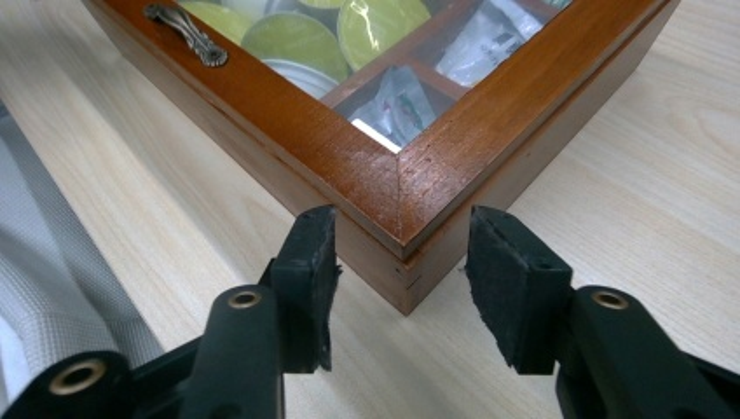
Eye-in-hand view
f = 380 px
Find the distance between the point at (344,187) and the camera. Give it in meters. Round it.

0.11 m

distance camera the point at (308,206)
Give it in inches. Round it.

5 in

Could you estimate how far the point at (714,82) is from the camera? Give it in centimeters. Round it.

20 cm

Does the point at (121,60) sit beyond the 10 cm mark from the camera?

yes

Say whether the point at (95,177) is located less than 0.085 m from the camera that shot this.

no

